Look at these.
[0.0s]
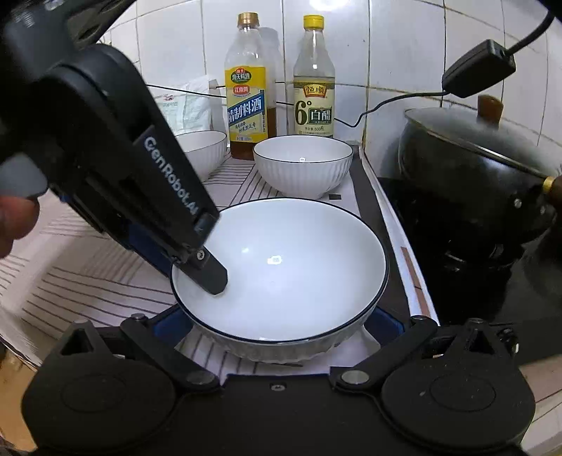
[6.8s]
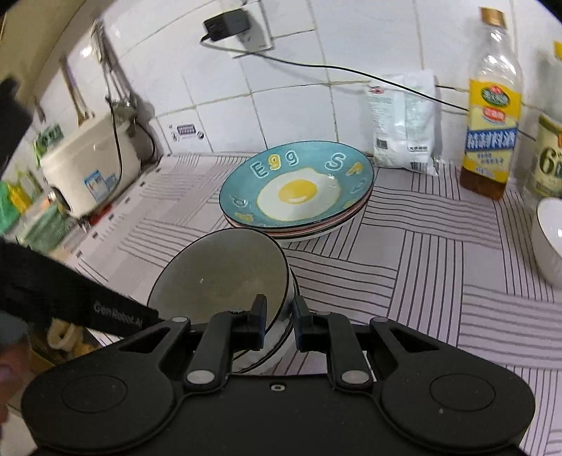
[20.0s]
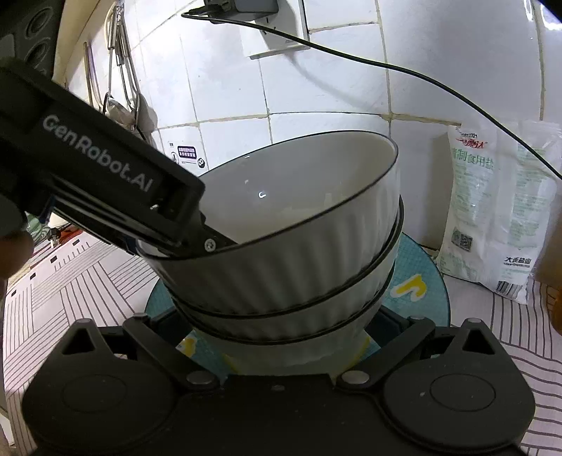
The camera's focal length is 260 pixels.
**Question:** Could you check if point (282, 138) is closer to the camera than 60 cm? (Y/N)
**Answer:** Y.

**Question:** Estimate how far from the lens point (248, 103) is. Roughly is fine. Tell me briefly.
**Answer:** Roughly 30 cm from the viewpoint.

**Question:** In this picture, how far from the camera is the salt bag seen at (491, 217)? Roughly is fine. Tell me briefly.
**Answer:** 15 cm.

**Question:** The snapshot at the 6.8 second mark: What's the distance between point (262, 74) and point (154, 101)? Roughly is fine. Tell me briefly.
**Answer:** ~31 cm

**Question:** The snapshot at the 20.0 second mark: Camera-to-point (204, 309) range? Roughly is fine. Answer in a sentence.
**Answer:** The depth is 8 cm.

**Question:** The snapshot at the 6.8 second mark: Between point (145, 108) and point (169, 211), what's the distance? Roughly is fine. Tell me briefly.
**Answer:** 34 cm

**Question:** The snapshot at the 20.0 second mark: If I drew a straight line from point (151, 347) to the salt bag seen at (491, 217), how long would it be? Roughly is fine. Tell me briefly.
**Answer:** Looks like 22 cm.

